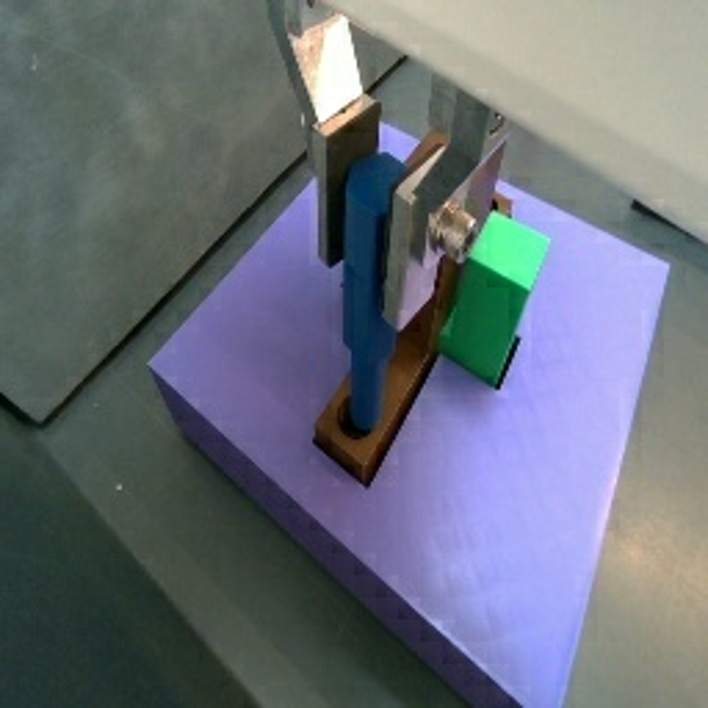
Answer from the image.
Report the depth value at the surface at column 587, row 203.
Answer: 38.7 centimeters
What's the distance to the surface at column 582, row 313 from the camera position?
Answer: 25.5 centimeters
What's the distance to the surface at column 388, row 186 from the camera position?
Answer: 12.6 centimeters
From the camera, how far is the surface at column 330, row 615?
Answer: 23.0 centimeters
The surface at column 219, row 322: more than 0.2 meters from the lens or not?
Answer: Yes
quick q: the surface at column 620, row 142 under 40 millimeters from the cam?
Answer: No
